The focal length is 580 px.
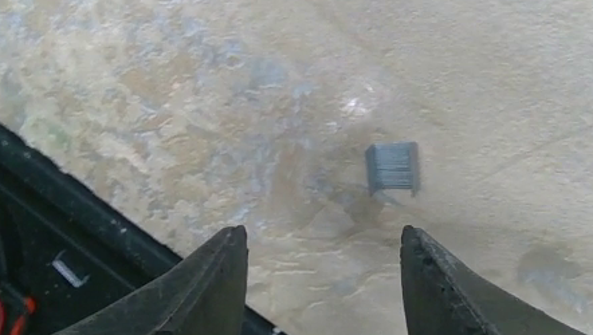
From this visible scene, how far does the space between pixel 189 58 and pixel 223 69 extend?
12 millimetres

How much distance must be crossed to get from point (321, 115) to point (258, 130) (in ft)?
0.07

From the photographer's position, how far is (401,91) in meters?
0.16

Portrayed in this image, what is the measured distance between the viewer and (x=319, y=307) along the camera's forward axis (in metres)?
0.19

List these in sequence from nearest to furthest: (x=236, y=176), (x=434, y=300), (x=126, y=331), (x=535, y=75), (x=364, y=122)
(x=126, y=331) → (x=434, y=300) → (x=535, y=75) → (x=364, y=122) → (x=236, y=176)

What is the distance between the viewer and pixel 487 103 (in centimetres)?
15.0

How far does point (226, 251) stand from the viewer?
12.5cm

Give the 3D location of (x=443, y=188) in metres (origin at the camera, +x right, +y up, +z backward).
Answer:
(0.041, -0.006, -0.161)

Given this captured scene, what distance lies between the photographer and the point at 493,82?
0.15 metres

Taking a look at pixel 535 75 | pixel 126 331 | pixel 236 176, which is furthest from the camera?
pixel 236 176

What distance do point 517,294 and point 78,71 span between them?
0.15m

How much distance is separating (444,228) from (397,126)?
32 mm

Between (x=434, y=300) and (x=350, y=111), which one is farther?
(x=350, y=111)

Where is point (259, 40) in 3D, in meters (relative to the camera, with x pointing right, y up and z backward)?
(-0.010, 0.036, -0.168)

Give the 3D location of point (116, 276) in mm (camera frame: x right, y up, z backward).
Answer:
(-61, -37, -201)

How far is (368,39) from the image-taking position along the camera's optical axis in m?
0.16

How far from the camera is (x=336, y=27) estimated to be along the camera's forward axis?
159mm

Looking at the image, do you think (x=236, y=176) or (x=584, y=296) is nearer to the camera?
(x=584, y=296)

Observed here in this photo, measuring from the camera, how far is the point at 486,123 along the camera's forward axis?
0.15 m

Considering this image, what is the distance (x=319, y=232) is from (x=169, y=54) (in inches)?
2.81

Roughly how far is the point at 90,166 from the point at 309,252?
8.3 centimetres

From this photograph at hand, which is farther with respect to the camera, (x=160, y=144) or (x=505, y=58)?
(x=160, y=144)

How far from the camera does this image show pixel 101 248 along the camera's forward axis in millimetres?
206
